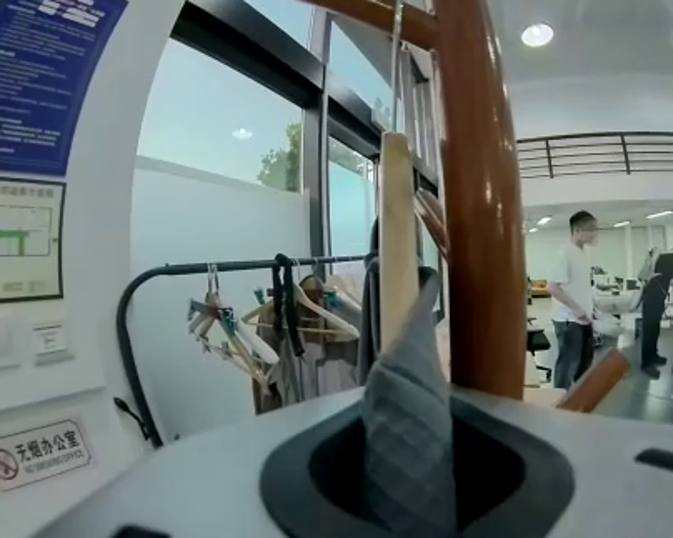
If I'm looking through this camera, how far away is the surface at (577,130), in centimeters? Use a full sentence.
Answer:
Measured from the camera, the surface at (577,130) is 301.6 cm away.
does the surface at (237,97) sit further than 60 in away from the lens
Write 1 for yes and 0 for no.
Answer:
0
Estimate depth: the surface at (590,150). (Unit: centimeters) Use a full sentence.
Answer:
The surface at (590,150) has a depth from the camera of 293.6 cm.
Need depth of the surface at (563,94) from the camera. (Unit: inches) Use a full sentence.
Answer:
From where the picture was taken, the surface at (563,94) is about 120.2 in away.
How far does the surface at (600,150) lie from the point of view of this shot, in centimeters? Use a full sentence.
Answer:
Measured from the camera, the surface at (600,150) is 280.9 cm away.
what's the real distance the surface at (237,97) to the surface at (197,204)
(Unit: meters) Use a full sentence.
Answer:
distance from the surface at (237,97) to the surface at (197,204) is roughly 0.560 m
